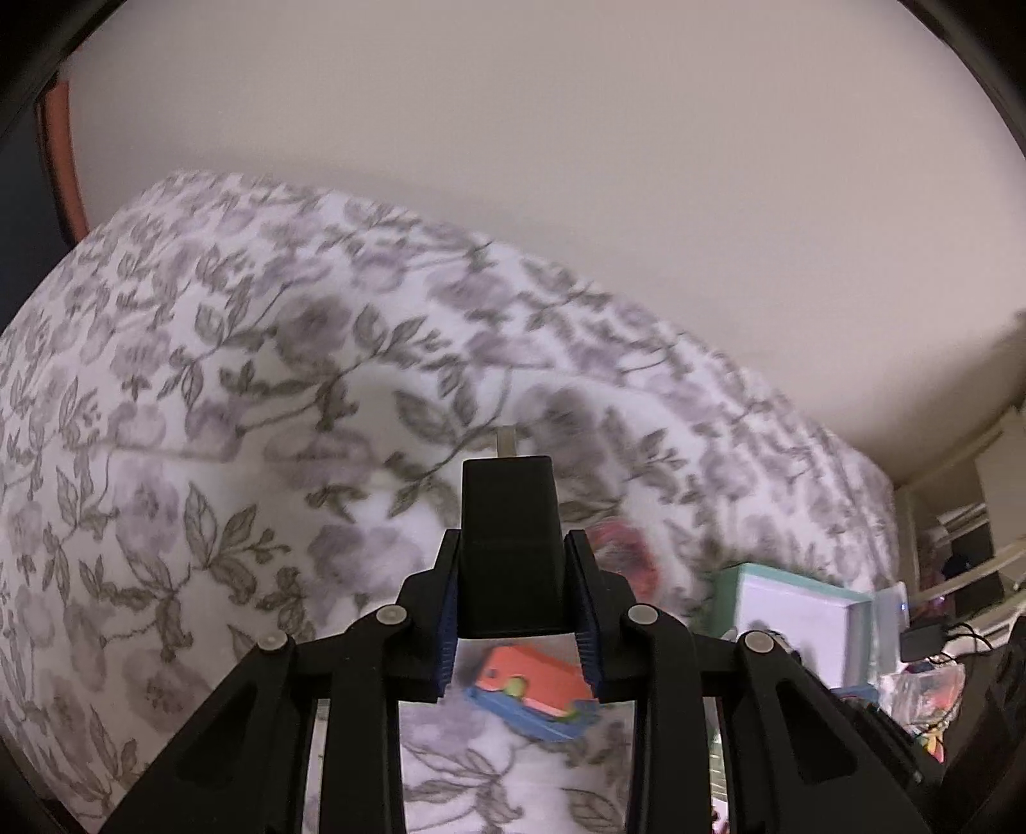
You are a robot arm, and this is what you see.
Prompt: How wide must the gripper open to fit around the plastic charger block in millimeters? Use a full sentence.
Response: For the plastic charger block, the width is 29 mm.

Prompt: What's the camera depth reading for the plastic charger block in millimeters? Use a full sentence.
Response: Seen from the camera, the plastic charger block lies at a depth of 102 mm.

